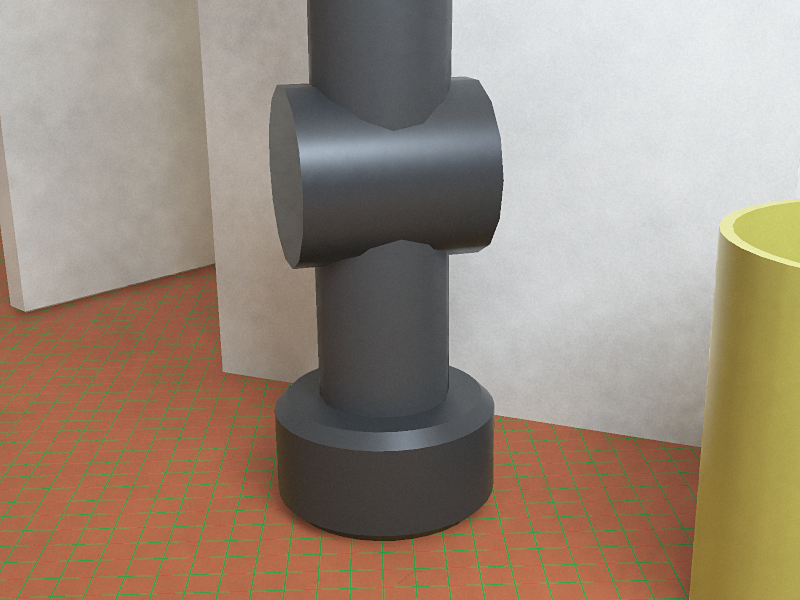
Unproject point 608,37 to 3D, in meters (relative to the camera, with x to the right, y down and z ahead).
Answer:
(0.067, -0.085, 0.345)

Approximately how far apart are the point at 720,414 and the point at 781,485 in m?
0.02

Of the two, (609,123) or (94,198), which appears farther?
(94,198)

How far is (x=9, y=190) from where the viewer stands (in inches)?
19.63

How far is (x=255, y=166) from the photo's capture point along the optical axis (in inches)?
16.18

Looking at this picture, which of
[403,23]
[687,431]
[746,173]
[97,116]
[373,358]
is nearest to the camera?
[403,23]

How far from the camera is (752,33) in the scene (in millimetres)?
327

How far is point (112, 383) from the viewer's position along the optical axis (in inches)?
17.13

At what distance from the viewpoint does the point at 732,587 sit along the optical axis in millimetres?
250

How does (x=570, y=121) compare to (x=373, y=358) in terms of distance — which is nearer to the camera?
(x=373, y=358)

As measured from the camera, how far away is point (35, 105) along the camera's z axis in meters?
0.50

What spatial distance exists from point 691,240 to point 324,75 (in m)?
0.14

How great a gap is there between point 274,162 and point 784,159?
0.519 ft

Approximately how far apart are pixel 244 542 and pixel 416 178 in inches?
4.68

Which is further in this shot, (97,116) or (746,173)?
(97,116)

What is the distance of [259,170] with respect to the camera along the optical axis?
41.1 cm

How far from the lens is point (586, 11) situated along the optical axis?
0.34 m

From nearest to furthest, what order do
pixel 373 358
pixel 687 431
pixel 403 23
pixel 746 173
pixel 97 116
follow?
pixel 403 23 < pixel 373 358 < pixel 746 173 < pixel 687 431 < pixel 97 116

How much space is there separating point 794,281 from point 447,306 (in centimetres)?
12.3

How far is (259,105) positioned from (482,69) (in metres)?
0.09

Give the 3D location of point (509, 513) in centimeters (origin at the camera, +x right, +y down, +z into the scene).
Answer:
(3.4, 6.6, 33.0)

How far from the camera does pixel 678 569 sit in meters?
0.30

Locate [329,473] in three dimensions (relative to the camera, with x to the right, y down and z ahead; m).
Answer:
(-0.020, 0.050, 0.308)
